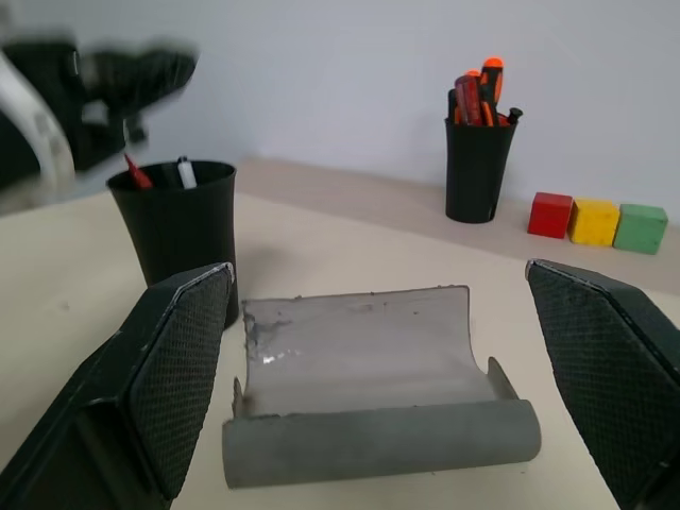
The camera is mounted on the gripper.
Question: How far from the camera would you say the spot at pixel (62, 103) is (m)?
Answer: 0.182

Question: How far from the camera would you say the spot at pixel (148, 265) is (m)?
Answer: 0.279

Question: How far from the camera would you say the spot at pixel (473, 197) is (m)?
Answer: 0.490

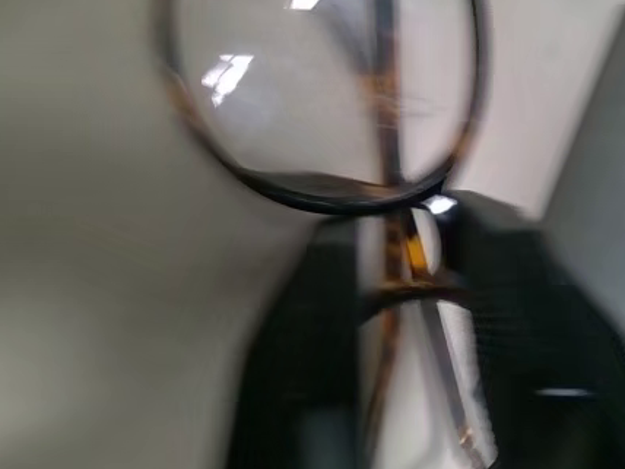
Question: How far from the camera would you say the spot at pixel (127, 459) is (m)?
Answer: 0.086

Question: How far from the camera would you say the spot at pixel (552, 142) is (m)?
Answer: 0.165

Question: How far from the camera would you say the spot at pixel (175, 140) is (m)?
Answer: 0.084

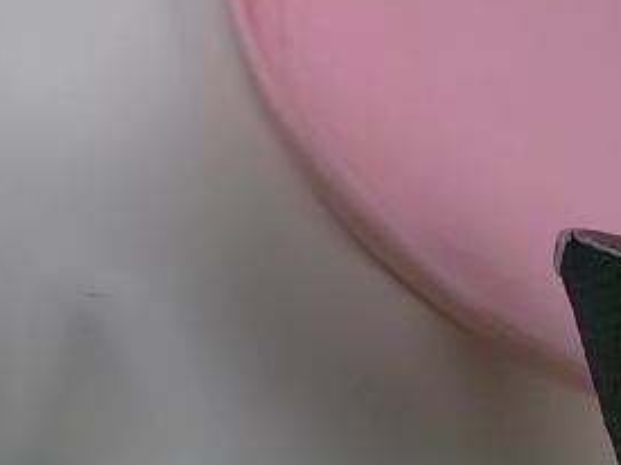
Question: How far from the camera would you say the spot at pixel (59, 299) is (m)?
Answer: 0.142

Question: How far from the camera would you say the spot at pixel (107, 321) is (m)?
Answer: 0.142

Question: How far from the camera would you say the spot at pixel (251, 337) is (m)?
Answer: 0.147

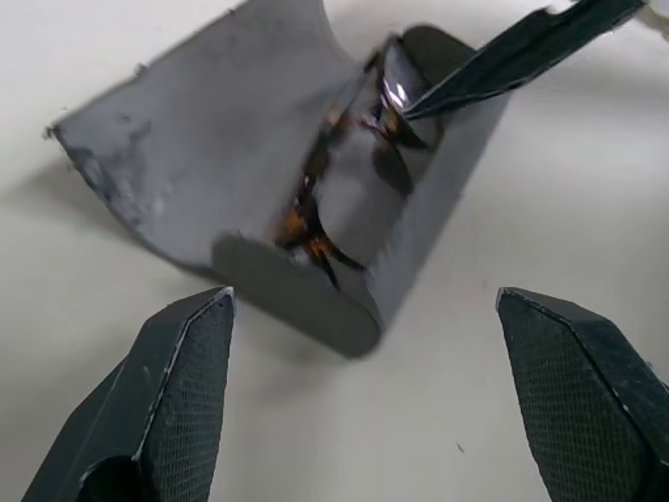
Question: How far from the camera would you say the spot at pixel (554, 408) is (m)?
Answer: 0.081

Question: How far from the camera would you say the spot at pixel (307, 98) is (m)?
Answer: 0.230

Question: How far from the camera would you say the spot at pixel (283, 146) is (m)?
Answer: 0.213

